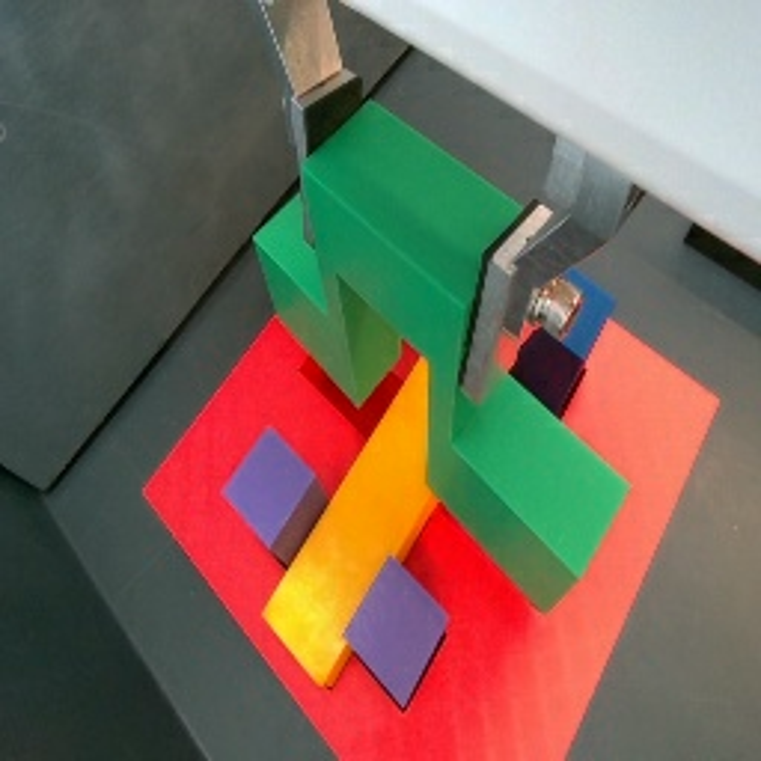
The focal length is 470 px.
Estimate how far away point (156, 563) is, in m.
0.304
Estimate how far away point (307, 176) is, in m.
0.145
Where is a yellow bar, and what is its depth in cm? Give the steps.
Pixel: (384, 500)
Edge pixels: (333, 500), (410, 544)
Size in the image = sqrt((410 - 333)^2 + (544 - 500)^2) = 89 px
Real size ≈ 3.9 cm
Depth = focal length * real size / size in the image = 470 * 3.9 / 89 = 20.6 cm
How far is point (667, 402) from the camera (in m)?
0.251
